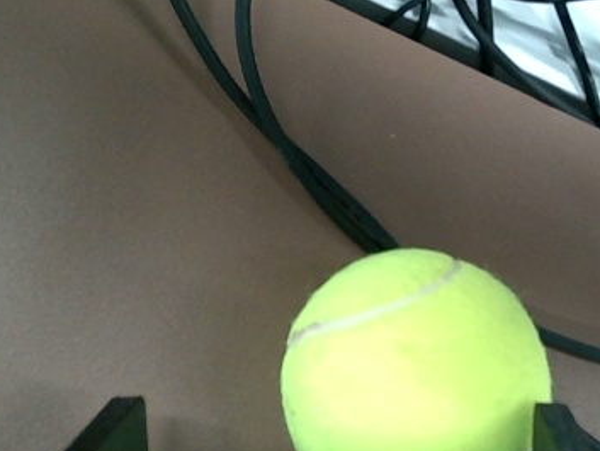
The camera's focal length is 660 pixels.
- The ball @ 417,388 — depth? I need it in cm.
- 14.4 cm.
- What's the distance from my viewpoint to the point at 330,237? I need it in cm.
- About 20.8 cm.
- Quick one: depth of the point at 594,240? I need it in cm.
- Somewhere near 23.1 cm.
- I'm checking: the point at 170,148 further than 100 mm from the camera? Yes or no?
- Yes
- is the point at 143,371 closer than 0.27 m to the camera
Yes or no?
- Yes
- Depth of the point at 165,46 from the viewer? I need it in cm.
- The point at 165,46 sits about 20.9 cm away.
